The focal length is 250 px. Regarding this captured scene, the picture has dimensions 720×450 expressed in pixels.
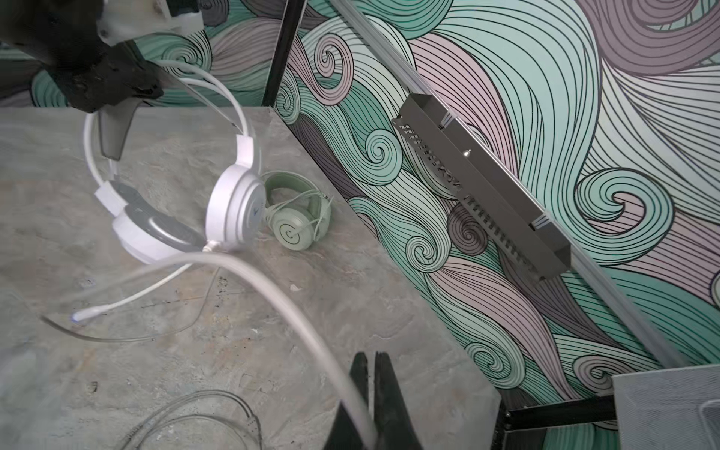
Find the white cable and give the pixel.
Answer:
[273, 288]

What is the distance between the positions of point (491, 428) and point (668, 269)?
1.635ft

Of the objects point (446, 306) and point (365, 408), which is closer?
point (365, 408)

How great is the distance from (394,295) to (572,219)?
1.438ft

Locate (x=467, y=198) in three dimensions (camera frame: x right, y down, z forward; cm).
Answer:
(17.8, -4.0, 46.3)

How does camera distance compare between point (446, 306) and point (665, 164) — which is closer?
point (665, 164)

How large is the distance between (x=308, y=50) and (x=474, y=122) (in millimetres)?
548

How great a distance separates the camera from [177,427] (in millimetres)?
358

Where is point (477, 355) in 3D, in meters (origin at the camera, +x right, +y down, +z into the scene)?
(0.311, 0.362, 0.733)

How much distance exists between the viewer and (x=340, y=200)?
0.81 m

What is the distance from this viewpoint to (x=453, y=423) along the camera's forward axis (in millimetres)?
584

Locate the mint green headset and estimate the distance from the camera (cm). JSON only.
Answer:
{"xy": [300, 218], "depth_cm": 55.6}

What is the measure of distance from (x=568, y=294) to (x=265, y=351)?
2.096ft

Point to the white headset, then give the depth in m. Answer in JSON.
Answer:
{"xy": [233, 210], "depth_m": 0.269}

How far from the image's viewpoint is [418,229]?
735mm

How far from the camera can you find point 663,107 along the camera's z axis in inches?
15.75

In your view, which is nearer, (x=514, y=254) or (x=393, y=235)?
(x=514, y=254)

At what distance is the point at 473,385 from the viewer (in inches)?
26.68

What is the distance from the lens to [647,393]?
17.46 inches

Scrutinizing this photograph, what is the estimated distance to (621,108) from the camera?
1.403 feet
